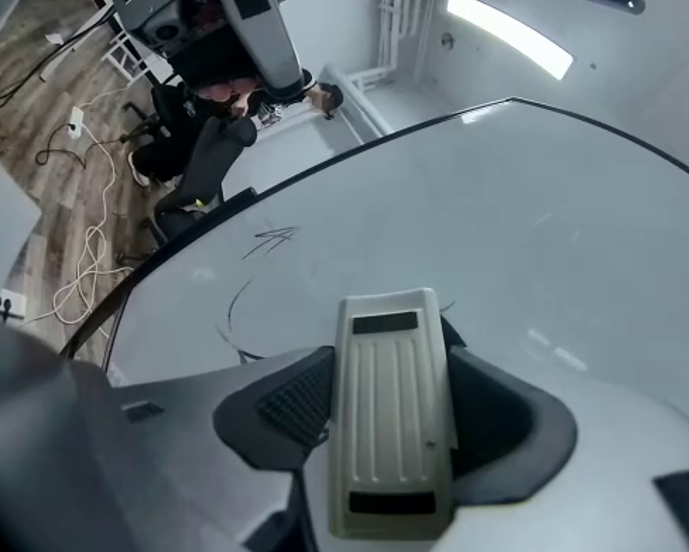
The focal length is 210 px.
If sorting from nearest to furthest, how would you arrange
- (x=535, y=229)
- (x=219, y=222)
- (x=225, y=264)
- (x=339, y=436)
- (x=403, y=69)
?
1. (x=339, y=436)
2. (x=535, y=229)
3. (x=225, y=264)
4. (x=219, y=222)
5. (x=403, y=69)

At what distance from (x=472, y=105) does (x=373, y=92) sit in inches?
51.73

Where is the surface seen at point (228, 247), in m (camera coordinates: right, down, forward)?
(-0.153, -0.034, 0.272)

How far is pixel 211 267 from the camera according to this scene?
0.260 metres

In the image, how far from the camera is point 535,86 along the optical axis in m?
0.949

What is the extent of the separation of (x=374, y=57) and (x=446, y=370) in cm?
351.8

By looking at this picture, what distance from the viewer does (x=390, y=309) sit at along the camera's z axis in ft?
0.341

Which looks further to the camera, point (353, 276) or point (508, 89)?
point (508, 89)

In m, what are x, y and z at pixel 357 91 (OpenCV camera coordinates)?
(0.059, -1.994, 1.834)

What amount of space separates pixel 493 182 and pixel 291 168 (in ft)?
8.649

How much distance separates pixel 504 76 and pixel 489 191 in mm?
2471

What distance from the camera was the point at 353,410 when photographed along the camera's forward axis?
3.46 inches

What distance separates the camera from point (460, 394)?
0.074 m

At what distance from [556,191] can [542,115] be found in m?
0.252

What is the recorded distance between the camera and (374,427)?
0.265ft

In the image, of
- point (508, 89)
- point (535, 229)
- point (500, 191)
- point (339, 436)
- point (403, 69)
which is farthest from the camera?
point (403, 69)

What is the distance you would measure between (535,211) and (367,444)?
198 millimetres

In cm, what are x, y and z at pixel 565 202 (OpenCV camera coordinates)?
(18.9, -5.9, 11.7)

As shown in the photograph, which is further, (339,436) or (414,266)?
(414,266)

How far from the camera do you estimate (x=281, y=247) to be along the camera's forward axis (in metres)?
0.224

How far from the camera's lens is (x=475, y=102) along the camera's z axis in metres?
1.661

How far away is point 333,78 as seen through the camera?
1.997 meters

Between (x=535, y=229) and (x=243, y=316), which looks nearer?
(x=535, y=229)
